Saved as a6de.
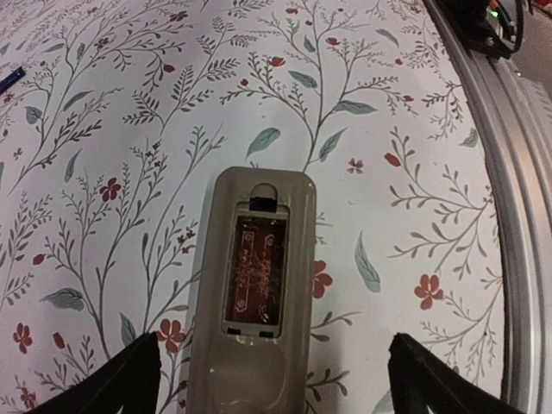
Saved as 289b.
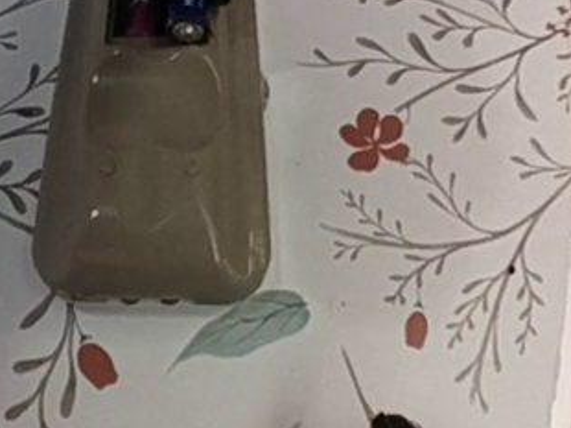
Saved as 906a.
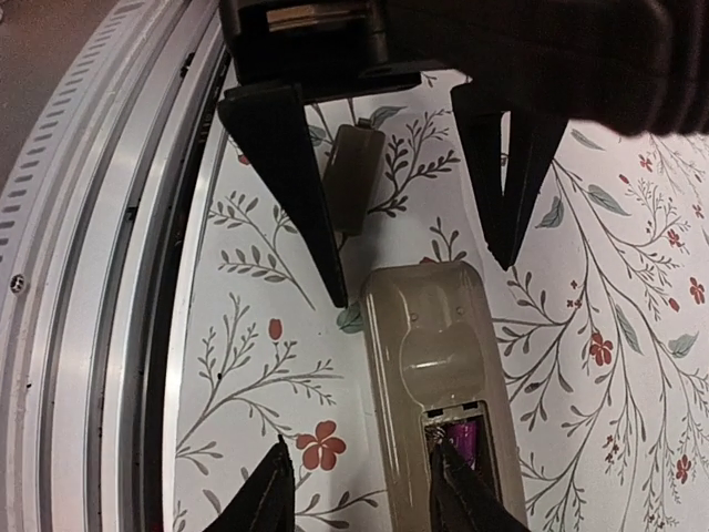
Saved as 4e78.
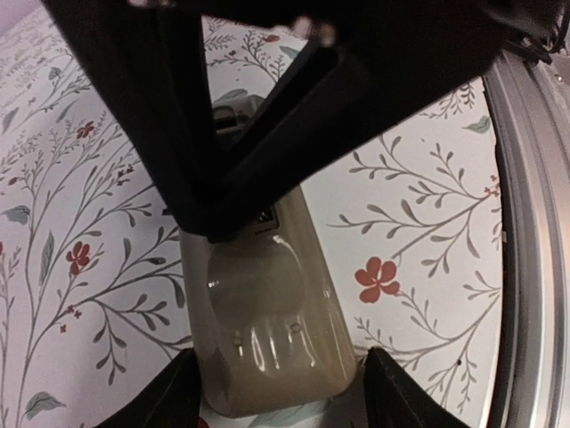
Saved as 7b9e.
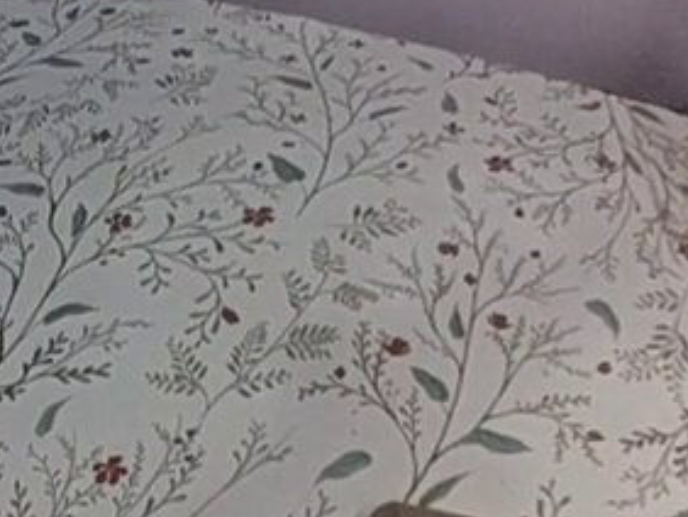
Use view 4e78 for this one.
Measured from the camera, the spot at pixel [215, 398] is 3.1 inches away.
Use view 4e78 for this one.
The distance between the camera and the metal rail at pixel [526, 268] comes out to 4.3 inches.
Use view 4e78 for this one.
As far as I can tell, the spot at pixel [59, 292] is 4.3 inches from the camera.
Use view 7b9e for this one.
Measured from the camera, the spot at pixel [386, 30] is 28.2 inches away.
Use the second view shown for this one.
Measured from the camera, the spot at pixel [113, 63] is 5.1 inches away.
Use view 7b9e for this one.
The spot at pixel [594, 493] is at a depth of 13.0 inches.
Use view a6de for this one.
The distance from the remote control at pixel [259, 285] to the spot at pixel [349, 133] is 4.3 inches.
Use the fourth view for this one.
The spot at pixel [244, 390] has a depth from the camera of 3.0 inches.
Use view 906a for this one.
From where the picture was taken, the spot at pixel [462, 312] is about 5.1 inches away.
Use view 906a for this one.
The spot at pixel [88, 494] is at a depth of 4.3 inches.
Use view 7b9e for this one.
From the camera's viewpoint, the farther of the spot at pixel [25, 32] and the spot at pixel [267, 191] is the spot at pixel [25, 32].
